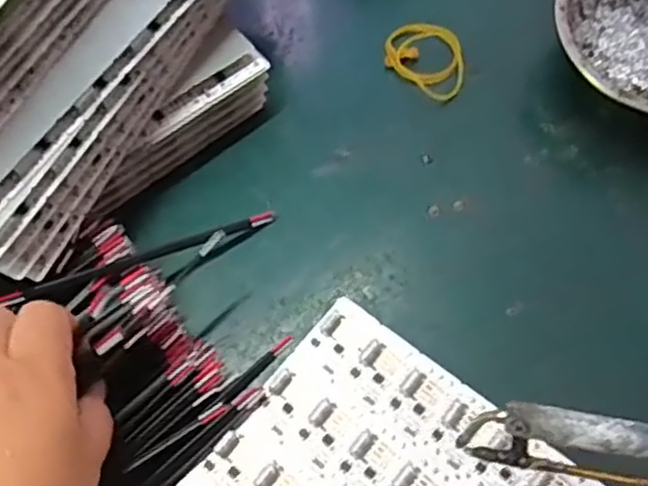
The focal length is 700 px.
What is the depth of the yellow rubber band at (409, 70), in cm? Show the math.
Edge pixels: (384, 62), (465, 62)
Real size: about 4.9 cm
Apparent size = 465 - 384 = 81 px
Depth = focal length * real size / apparent size = 700 * 4.9 / 81 = 42.3 cm
